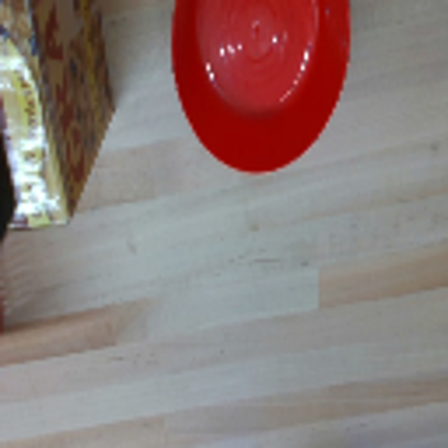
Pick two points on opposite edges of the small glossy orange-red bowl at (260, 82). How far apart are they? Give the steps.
Real size: about 11.4 cm
Opposite edges: (180, 85), (341, 85)
Apparent size = 341 - 180 = 161 px
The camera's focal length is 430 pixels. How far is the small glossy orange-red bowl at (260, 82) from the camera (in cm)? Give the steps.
Depth = focal length * real size / apparent size = 430 * 11.4 / 161 = 30.4 cm
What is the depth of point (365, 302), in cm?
40.2
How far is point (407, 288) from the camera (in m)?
0.398
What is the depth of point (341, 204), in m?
0.369
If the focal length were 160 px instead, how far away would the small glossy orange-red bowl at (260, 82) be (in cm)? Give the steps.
Depth = focal length * real size / apparent size = 160 * 11.4 / 161 = 11.3 cm
